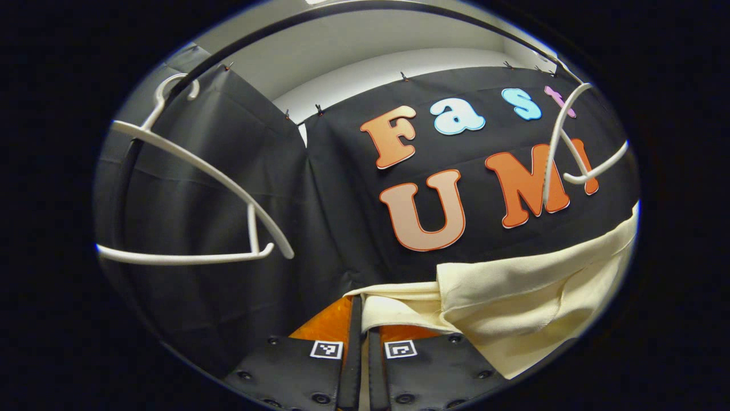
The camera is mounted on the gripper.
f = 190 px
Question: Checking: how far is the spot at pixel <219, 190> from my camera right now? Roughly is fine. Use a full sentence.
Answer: The distance from the camera to the spot at pixel <219, 190> is 381 millimeters.

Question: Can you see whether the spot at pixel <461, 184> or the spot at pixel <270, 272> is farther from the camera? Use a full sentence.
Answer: Out of the spot at pixel <461, 184> and the spot at pixel <270, 272>, the one further from the camera is the spot at pixel <461, 184>.

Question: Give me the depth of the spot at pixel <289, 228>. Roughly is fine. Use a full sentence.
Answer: In camera coordinates, the spot at pixel <289, 228> has a depth of 621 millimeters.

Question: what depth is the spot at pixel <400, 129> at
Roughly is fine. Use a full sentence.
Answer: In camera coordinates, the spot at pixel <400, 129> has a depth of 751 millimeters.

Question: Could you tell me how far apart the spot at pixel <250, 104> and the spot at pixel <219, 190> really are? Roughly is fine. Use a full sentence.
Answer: The spot at pixel <250, 104> and the spot at pixel <219, 190> sit about 487 millimeters from each other.

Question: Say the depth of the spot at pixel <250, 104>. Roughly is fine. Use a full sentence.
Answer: Looking through the camera, the spot at pixel <250, 104> is about 541 millimeters away.

